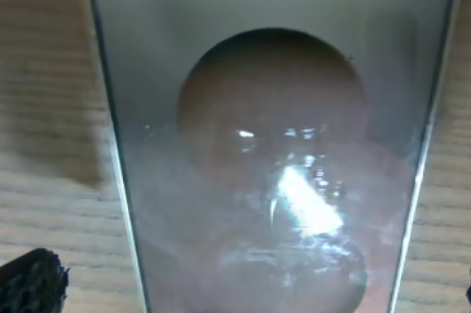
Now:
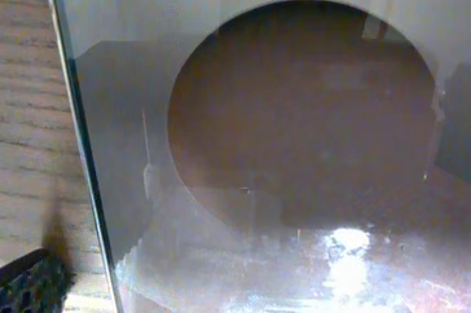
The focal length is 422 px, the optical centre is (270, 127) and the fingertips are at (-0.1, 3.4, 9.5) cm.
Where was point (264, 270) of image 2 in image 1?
[249, 222]
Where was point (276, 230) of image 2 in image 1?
[256, 191]
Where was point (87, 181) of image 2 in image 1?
[115, 160]
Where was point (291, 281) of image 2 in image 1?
[269, 229]
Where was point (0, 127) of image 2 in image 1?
[46, 125]
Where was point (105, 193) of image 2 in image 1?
[129, 170]
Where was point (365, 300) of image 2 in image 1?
[324, 241]
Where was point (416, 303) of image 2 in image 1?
[360, 241]
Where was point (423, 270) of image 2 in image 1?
[364, 216]
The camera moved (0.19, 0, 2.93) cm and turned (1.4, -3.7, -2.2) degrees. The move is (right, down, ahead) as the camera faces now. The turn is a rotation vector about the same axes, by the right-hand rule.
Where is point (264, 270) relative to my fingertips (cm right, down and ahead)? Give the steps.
In image 1: (249, 222)
Lens distortion: small
Corrected for the turn = (249, 222) rotated by (-1.4, 3.7, 2.2) degrees = (272, 232)
Parallax in y = 232 − 270 = -38 px
Pixels from centre = 232 − 127 = 105 px
Depth = (focal length × move down − pixels from centre × move ahead) / parallax = (422 × 0 − 105 × 2.93) / (-38) = (0 − 307.65) / (-38) = -307.65 / (-38) = 8.1 cm
Right of the camera = (x − centre x) × depth / focal length = (264 − 270) × 8.1 / 422 = -0.1 cm
Down from the camera = (y − centre y) × depth / focal length = (270 − 127) × 8.1 / 422 = 2.7 cm
From the fingertips = (right, down, depth) − fingertips = (-0.1, 2.7, 8.1) − (-0.1, 3.4, 9.5) = (0.0, -0.7, -1.4) cm
Between the fingers? maybe
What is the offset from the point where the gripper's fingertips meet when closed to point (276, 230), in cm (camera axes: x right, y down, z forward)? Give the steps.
In image 1: (256, 191)
Lens distortion: small
Corrected for the turn = (256, 191) rotated by (-1.4, 3.7, 2.2) degrees = (281, 202)
Parallax in y = 202 − 230 = -28 px
Pixels from centre = 202 − 127 = 75 px
Depth = (focal length × move down − pixels from centre × move ahead) / parallax = (422 × 0 − 75 × 2.93) / (-28) = (0 − 219.75) / (-28) = -219.75 / (-28) = 7.8 cm
Right of the camera = (x − centre x) × depth / focal length = (276 − 270) × 7.8 / 422 = 0.1 cm
Down from the camera = (y − centre y) × depth / focal length = (230 − 127) × 7.8 / 422 = 1.9 cm
From the fingertips = (right, down, depth) − fingertips = (0.1, 1.9, 7.8) − (-0.1, 3.4, 9.5) = (0.2, -1.5, -1.7) cm
Between the fingers? no
